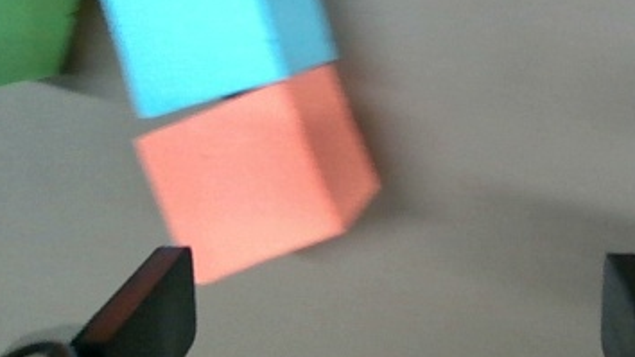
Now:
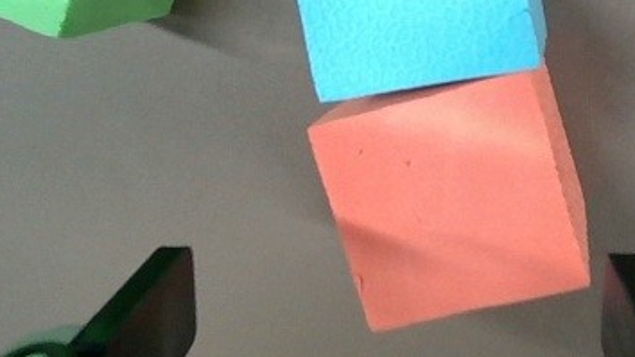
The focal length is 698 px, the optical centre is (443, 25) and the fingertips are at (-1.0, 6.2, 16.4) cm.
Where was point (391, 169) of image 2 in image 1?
[194, 162]
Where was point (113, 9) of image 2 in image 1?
[4, 71]
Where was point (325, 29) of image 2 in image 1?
[143, 67]
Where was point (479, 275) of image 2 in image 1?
[262, 231]
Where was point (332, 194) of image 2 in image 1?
[157, 186]
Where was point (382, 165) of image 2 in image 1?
[188, 160]
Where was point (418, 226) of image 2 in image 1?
[217, 201]
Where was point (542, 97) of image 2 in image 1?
[298, 99]
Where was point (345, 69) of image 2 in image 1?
[158, 93]
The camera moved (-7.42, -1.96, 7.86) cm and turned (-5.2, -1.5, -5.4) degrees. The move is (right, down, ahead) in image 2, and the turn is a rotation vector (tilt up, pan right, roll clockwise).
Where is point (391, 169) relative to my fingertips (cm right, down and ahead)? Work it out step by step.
Same point in image 1: (194, 162)
Lens distortion: small
Corrected for the turn = (194, 162) rotated by (5.2, 1.5, 5.4) degrees = (209, 74)
Shift in x = 209 - 391 = -182 px
Pixels from centre = 209 - 443 = -234 px
Depth = (focal length · move right - pixels from centre · move ahead) / shift = (698 · (-7.42) - (-234) · 7.86) / (-182) = (-5179.16 - (-1839.24)) / (-182) = -3339.92 / (-182) = 18.4 cm
Right of the camera = (x - centre x) · depth / focal length = (391 - 443) · 18.4 / 698 = -1.4 cm
Down from the camera = (y - centre y) · depth / focal length = (169 - 25) · 18.4 / 698 = 3.8 cm
Offset = (right, down, depth) - fingertips = (-1.4, 3.8, 18.4) - (-1.0, 6.2, 16.4) = (-0.4, -2.4, 2.0) cm
Would closing now pinch that exact spot? no
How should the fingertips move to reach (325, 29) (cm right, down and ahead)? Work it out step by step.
Same point in image 1: (143, 67)
Lens distortion: small
Corrected for the turn = (143, 67) rotated by (5.2, 1.5, 5.4) degrees = (165, -24)
Shift in x = 165 - 325 = -160 px
Pixels from centre = 165 - 443 = -278 px
Depth = (focal length · move right - pixels from centre · move ahead) / shift = (698 · (-7.42) - (-278) · 7.86) / (-160) = (-5179.16 - (-2185.08)) / (-160) = -2994.08 / (-160) = 18.7 cm
Right of the camera = (x - centre x) · depth / focal length = (325 - 443) · 18.7 / 698 = -3.2 cm
Down from the camera = (y - centre y) · depth / focal length = (29 - 25) · 18.7 / 698 = 0.1 cm
Offset = (right, down, depth) - fingertips = (-3.2, 0.1, 18.7) - (-1.0, 6.2, 16.4) = (-2.2, -6.1, 2.3) cm
Would closing now pinch that exact spot? no
